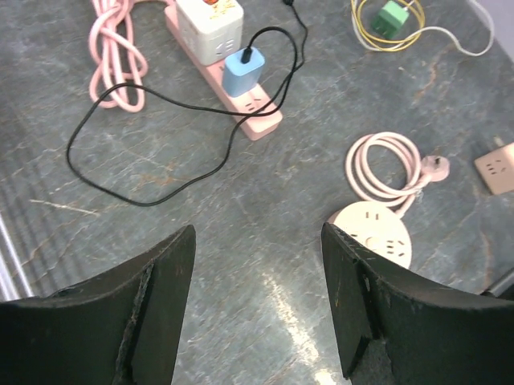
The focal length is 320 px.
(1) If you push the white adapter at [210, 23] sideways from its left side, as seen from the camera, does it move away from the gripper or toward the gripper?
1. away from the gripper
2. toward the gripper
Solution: 2.
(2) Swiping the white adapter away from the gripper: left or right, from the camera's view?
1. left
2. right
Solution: 1.
